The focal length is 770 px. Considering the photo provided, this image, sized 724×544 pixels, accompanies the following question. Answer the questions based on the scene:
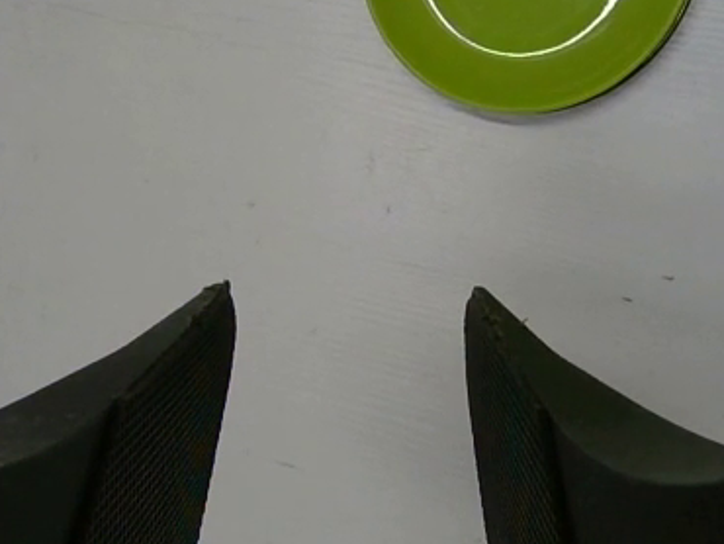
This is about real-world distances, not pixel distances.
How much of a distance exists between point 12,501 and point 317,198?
354 millimetres

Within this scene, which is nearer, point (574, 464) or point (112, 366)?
point (574, 464)

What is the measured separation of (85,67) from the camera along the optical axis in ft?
1.434

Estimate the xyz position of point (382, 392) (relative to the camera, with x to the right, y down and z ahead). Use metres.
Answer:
(0.011, 0.065, 0.422)

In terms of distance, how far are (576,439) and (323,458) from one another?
0.375 m

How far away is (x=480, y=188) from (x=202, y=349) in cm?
28.0

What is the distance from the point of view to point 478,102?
14.13 inches

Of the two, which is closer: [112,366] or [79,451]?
[79,451]

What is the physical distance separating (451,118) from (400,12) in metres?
0.058

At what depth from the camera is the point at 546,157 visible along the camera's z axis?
1.219 feet

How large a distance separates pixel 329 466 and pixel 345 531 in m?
0.039

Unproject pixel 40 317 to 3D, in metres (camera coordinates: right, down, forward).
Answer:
(-0.199, 0.028, 0.479)

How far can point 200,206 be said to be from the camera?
0.432 metres

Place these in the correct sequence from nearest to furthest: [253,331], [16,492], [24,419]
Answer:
[16,492] → [24,419] → [253,331]

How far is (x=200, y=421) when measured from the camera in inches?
4.85

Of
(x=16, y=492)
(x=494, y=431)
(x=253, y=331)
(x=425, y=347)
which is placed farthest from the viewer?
(x=253, y=331)

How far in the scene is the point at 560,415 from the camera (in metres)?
0.085

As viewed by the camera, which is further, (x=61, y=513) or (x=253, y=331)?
(x=253, y=331)

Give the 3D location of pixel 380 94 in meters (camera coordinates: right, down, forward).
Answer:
(0.010, -0.091, 0.390)

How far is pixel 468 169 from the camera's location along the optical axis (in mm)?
384

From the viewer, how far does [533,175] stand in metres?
0.375

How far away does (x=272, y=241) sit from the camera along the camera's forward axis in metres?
0.423

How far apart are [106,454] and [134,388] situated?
13mm
